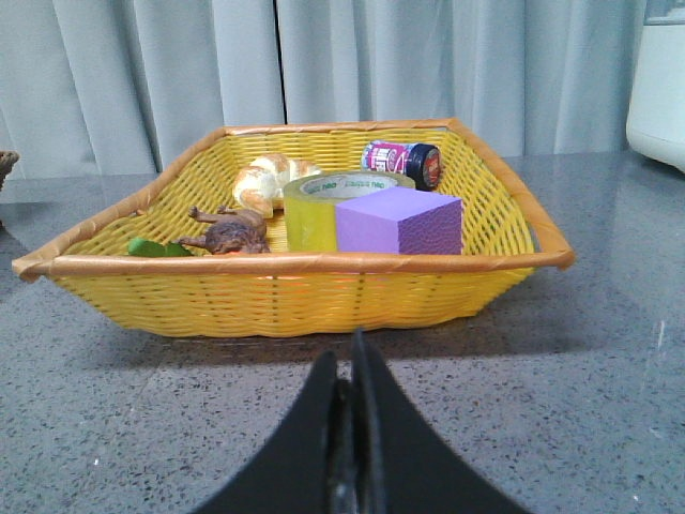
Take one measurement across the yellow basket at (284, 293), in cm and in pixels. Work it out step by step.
Actual span ≈ 28.7 cm
Opposite edges: (52, 240), (550, 219)
Span in pixels = √((550 − 52)² + (240 − 219)²) = 498 px
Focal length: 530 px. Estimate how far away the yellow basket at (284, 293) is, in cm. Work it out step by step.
Distance from the camera = focal length × actual span ÷ span in pixels = 530 × 28.7 ÷ 498 = 30.5 cm
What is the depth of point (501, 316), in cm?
33.7
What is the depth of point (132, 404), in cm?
27.7
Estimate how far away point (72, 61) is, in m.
0.715
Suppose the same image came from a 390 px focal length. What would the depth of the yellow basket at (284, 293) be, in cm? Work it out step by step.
Distance from the camera = focal length × actual span ÷ span in pixels = 390 × 28.7 ÷ 498 = 22.5 cm
